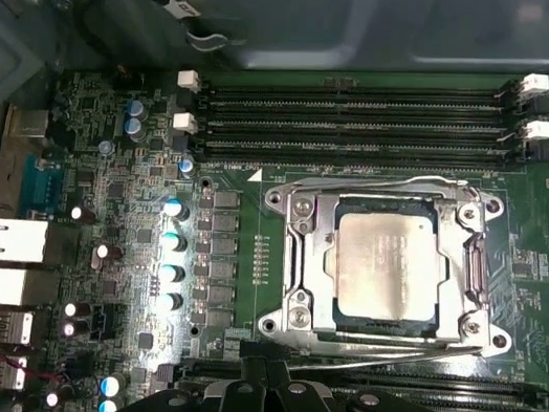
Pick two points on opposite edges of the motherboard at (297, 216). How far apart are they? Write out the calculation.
Physical span ≈ 13.7 cm
Endpoints: (297, 72), (297, 372)
Apparent span = 372 - 72 = 300 px
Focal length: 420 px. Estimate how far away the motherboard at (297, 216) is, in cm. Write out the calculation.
Depth = focal length · physical span / apparent span = 420 · 13.7 / 300 = 19.2 cm
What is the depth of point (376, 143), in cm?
18.9
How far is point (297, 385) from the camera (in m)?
0.12
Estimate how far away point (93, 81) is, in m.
0.21
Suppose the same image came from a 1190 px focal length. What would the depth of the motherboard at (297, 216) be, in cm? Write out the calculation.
Depth = focal length · physical span / apparent span = 1190 · 13.7 / 300 = 54.3 cm
